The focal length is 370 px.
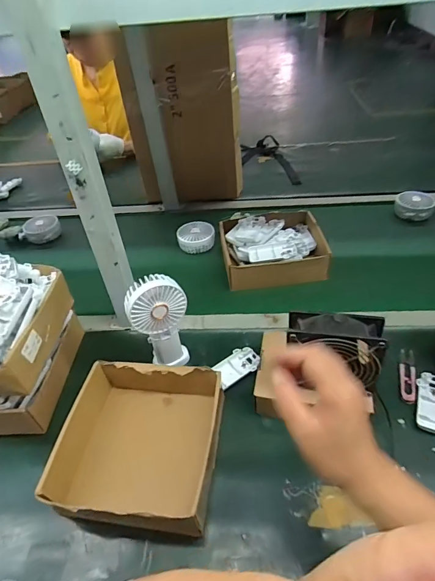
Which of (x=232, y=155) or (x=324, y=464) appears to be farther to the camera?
(x=232, y=155)

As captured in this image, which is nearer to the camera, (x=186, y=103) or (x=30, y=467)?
(x=30, y=467)

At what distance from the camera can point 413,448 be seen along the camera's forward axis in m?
0.507

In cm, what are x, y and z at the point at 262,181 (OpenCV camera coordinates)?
(14.7, -35.7, 121.5)

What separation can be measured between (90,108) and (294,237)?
39.20 inches

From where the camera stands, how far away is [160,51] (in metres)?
0.814

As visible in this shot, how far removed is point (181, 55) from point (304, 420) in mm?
820

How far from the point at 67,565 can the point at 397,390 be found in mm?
509

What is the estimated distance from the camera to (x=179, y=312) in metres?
0.561

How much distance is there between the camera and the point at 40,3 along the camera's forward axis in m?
0.391

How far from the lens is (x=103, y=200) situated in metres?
0.552

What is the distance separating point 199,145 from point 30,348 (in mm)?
679

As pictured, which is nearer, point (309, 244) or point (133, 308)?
point (133, 308)

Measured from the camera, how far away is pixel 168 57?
2.709 ft

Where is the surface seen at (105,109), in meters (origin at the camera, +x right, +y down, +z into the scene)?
(-0.419, -0.674, 1.385)

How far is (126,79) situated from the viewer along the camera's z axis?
84.6 centimetres

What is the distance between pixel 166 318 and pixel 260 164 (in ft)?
2.922

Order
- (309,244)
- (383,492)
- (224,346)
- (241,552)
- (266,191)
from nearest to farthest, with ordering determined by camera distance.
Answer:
(383,492), (241,552), (224,346), (309,244), (266,191)

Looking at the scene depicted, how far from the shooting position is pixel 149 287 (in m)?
0.522

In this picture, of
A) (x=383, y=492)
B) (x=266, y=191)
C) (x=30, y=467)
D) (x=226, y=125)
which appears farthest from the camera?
(x=266, y=191)

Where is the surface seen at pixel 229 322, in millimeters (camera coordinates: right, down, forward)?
(23, 62, 714)

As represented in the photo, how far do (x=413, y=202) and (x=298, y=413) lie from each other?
2.657ft

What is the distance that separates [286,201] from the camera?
1.054 m
